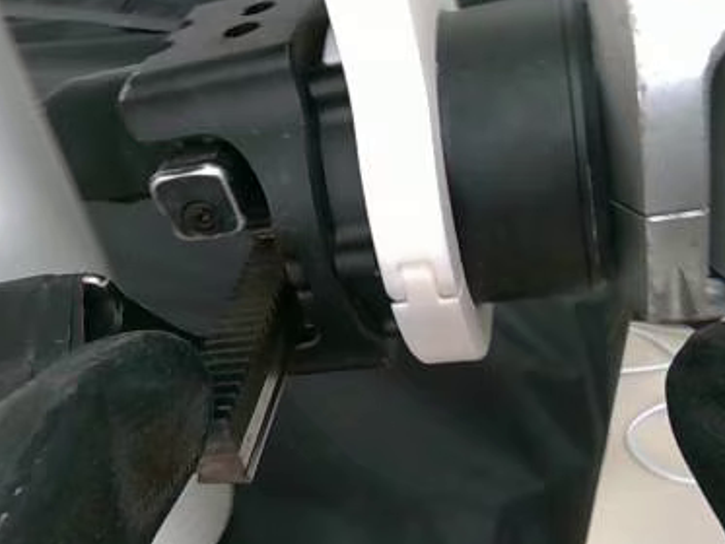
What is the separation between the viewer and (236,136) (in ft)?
0.352

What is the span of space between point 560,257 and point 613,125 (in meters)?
0.018

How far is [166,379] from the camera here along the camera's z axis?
92 millimetres

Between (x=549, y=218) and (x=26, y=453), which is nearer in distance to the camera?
(x=26, y=453)

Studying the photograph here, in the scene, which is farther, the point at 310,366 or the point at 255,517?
the point at 255,517

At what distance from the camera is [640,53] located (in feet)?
0.270

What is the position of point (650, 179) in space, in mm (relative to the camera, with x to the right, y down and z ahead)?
(31, -10, 86)

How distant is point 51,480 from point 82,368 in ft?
0.053

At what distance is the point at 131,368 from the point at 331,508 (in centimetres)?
12.4

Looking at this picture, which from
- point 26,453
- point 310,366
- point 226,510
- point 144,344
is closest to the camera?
point 26,453

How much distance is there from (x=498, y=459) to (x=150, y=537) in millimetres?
133

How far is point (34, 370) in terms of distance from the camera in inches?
3.81

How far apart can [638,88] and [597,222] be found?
1.9cm

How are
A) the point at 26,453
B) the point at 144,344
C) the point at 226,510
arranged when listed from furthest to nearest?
the point at 226,510
the point at 144,344
the point at 26,453

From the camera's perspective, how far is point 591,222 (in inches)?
3.80

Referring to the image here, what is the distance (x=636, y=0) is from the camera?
8.5 cm

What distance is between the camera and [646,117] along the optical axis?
0.273 ft

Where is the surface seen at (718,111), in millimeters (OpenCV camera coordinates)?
(37, -17, 84)

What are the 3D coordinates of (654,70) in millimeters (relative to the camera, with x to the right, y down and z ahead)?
(30, -20, 82)

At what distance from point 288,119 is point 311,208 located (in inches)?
0.46

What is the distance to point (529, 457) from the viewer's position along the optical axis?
207mm

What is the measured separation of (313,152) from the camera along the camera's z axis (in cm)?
10.4

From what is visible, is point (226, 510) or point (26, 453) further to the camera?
point (226, 510)
